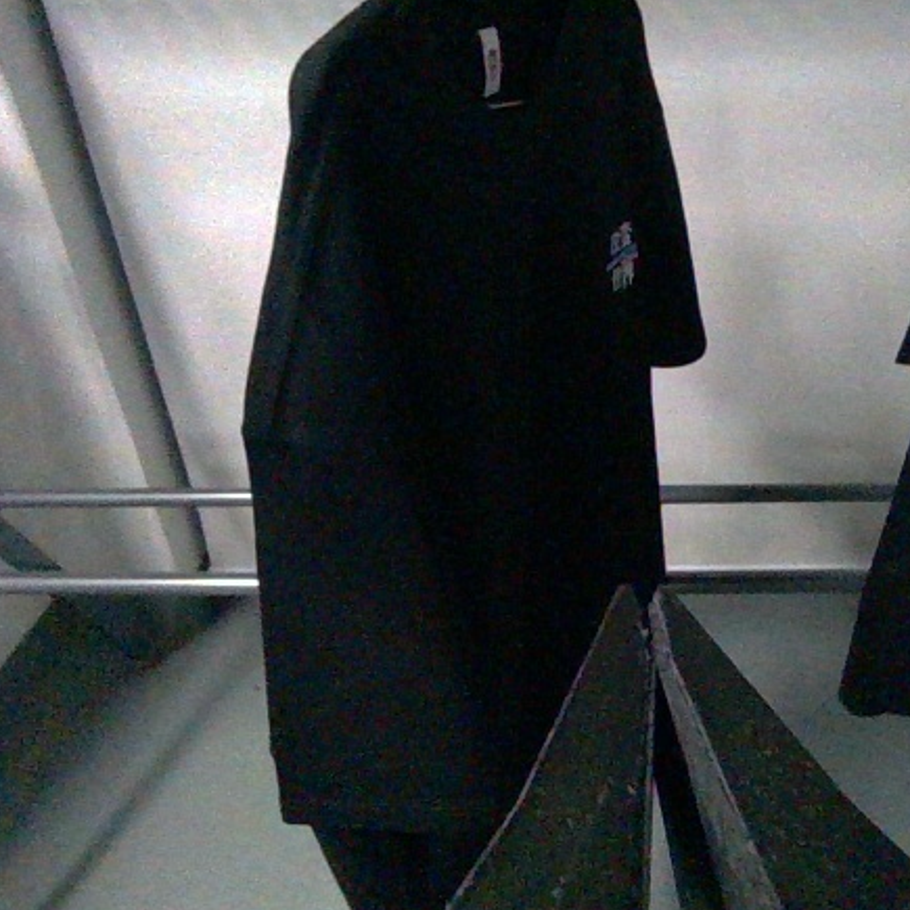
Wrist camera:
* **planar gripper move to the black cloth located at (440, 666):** 2.2in left, then 7.7in down
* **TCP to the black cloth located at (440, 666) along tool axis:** 6.9in
